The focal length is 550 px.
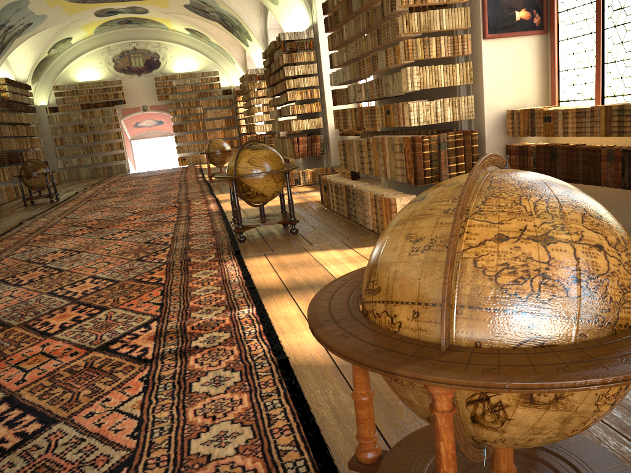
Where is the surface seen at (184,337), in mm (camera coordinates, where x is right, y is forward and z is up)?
(-1056, 4407, -729)

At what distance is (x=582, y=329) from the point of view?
4.59ft

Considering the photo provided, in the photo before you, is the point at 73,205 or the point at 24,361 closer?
the point at 24,361

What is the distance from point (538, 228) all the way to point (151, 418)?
8.38 feet

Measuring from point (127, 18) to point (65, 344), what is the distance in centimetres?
2630

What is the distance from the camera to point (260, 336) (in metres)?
4.25

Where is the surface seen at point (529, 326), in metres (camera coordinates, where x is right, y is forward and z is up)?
(0.55, 1.40, -0.20)

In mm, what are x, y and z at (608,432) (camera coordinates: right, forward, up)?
(1408, 2626, -888)

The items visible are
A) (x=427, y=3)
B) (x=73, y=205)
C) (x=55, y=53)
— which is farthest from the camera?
(x=55, y=53)

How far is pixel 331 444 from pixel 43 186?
17502 mm

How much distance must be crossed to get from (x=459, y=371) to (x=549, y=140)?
21.4 ft

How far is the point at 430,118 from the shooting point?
661cm

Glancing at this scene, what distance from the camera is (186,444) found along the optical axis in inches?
114

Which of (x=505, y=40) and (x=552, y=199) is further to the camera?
(x=505, y=40)

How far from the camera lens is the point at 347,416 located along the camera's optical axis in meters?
3.02

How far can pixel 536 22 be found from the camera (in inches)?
262

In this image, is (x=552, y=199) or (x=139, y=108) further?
(x=139, y=108)

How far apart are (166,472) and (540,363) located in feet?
6.64

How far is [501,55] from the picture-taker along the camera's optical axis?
6.64m

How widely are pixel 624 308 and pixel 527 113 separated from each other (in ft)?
17.8

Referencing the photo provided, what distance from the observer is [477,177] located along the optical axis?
1.63 m

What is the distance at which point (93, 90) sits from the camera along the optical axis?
92.8 feet

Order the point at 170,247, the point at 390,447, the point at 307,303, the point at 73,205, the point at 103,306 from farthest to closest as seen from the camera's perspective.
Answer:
the point at 73,205
the point at 170,247
the point at 103,306
the point at 307,303
the point at 390,447
